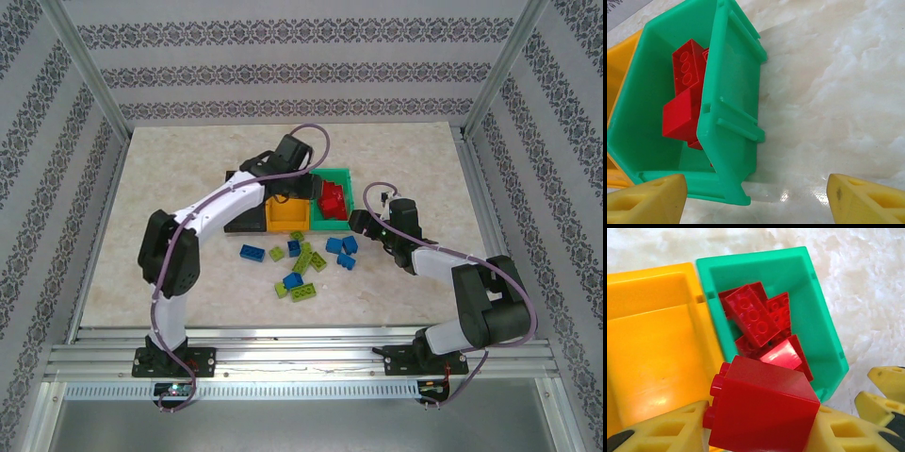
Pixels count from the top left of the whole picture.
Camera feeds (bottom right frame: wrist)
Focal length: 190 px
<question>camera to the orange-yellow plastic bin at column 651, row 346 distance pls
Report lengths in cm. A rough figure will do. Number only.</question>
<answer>21</answer>
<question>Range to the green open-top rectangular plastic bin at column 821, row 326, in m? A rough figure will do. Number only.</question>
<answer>0.21</answer>
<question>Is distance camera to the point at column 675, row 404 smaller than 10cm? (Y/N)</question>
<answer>N.</answer>
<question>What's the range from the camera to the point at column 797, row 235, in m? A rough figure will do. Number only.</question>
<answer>0.30</answer>
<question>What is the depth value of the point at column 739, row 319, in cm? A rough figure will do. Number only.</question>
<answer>20</answer>
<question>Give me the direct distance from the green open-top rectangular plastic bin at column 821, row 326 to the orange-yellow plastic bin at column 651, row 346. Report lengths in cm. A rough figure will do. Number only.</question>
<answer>19</answer>
